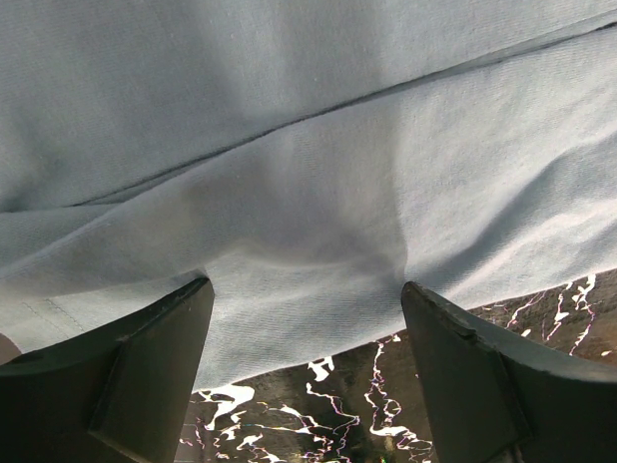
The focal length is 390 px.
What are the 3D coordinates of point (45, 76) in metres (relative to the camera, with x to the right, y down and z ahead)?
(-0.065, -0.038, 0.096)

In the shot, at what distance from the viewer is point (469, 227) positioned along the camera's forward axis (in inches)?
5.89

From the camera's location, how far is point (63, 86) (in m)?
0.10

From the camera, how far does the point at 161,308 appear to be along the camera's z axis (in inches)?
4.25

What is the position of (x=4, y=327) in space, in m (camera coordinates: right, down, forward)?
(-0.111, 0.035, 0.140)

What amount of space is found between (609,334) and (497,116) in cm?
21.0

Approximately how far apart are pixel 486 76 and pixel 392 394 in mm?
196

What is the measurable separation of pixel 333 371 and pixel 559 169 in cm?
14.4

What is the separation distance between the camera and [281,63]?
0.340 ft

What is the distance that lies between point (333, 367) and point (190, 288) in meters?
0.11

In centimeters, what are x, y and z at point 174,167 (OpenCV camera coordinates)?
(-4.0, -1.9, 11.6)

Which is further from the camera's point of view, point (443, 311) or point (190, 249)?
point (190, 249)

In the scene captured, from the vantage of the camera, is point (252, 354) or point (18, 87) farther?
point (252, 354)

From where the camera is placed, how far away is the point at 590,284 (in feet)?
0.67

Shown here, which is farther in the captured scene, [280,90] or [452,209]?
[452,209]

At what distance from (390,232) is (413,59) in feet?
0.19

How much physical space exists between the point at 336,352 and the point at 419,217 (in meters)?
0.08

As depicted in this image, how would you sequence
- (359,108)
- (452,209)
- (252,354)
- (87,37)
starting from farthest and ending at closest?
(252,354) → (452,209) → (359,108) → (87,37)

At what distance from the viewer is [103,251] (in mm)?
122

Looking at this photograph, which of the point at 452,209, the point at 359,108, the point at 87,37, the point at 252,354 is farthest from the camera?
the point at 252,354

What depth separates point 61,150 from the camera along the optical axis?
108 mm

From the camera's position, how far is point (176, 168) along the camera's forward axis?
0.12 m

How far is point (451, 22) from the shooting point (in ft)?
0.34
